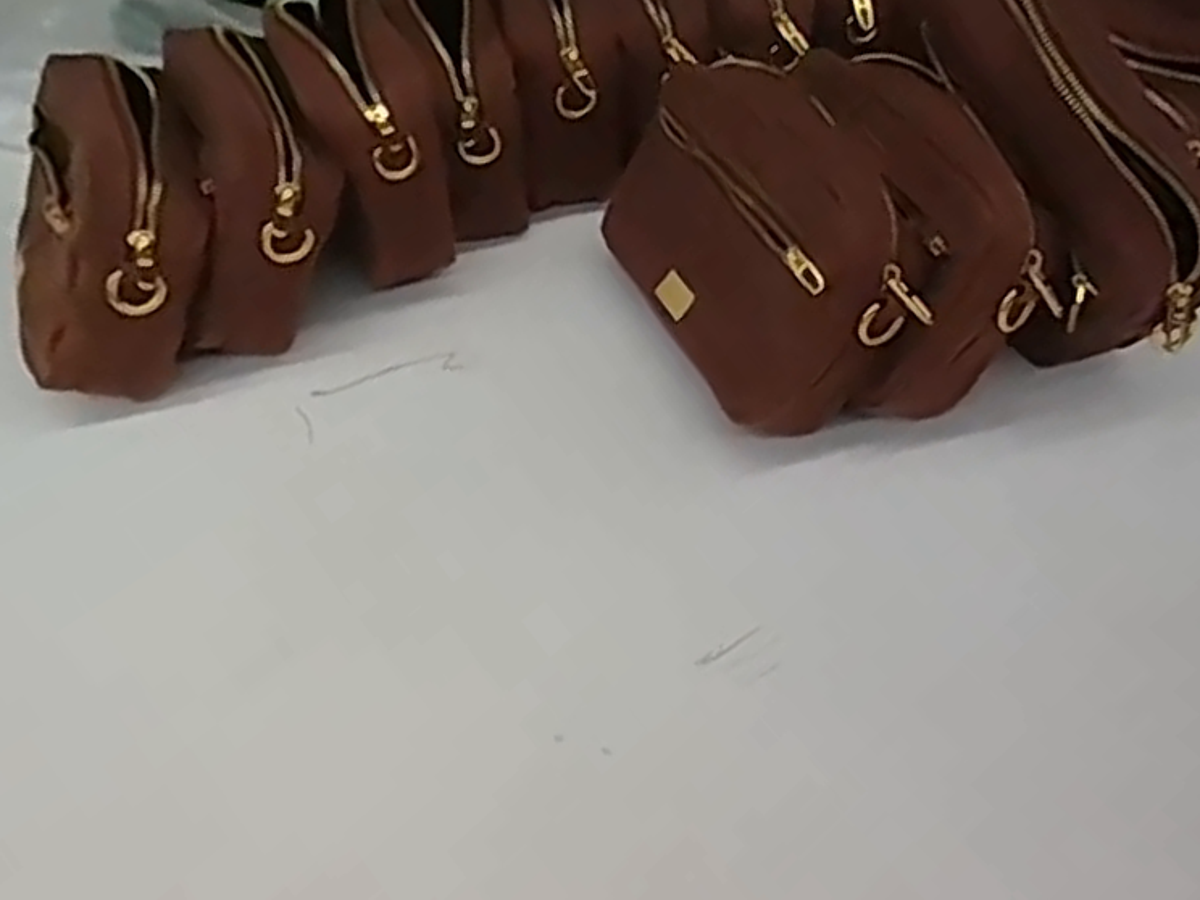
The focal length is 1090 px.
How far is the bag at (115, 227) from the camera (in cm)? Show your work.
Opposite edges: (124, 62), (83, 394)
Actual size: about 17.1 cm
Apparent size = sqrt((124 - 83)^2 + (394 - 62)^2) = 335 px
Distance from the camera = focal length * actual size / apparent size = 1090 * 17.1 / 335 = 55.6 cm
